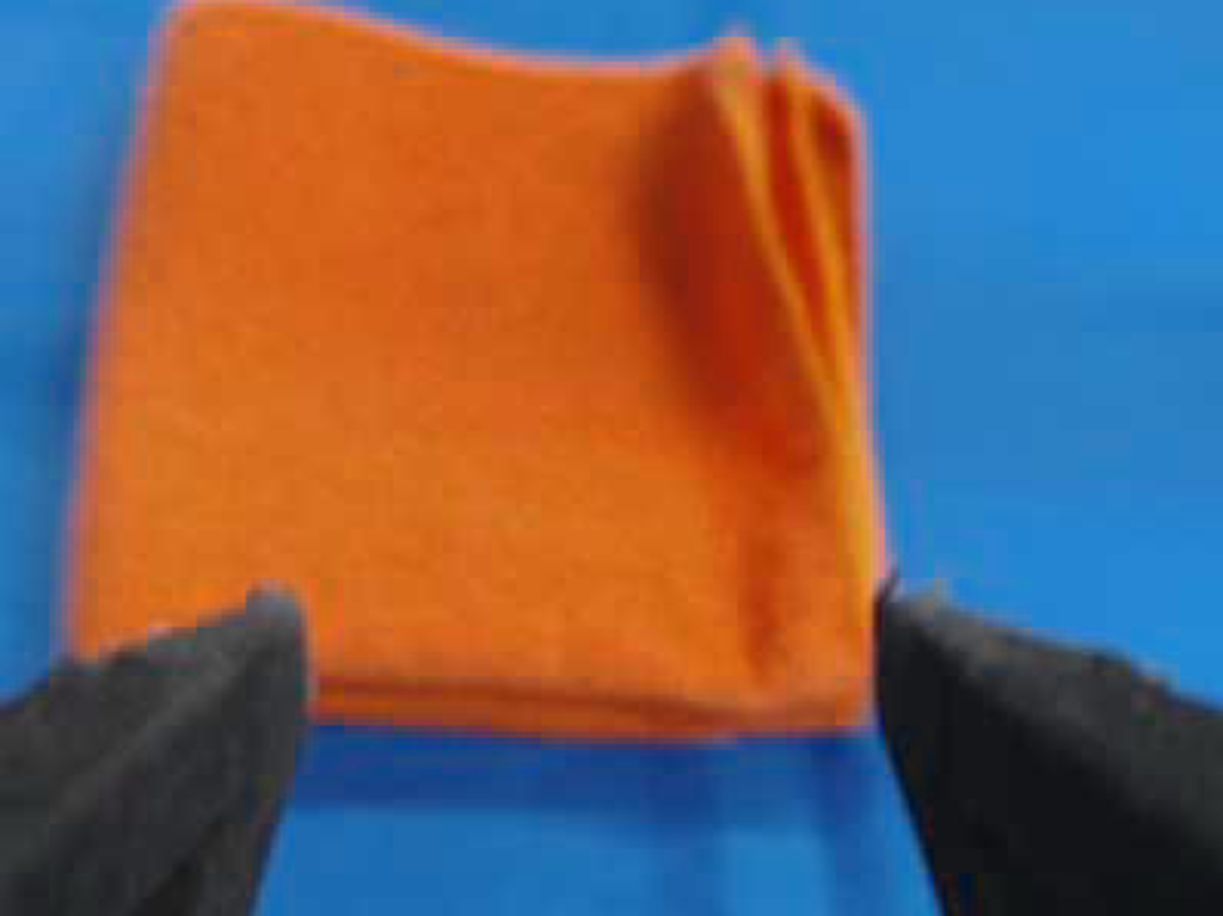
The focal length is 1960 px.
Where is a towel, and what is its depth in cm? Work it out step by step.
Pixel: (483, 339)
Opposite edges: (94, 338), (865, 408)
Span in pixels = √((865 − 94)² + (408 − 338)²) = 774 px
Actual span ≈ 14.5 cm
Distance = focal length × actual span / span in pixels = 1960 × 14.5 / 774 = 36.7 cm
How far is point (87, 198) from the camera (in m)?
0.396
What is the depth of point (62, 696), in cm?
12.9
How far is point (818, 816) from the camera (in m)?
0.343
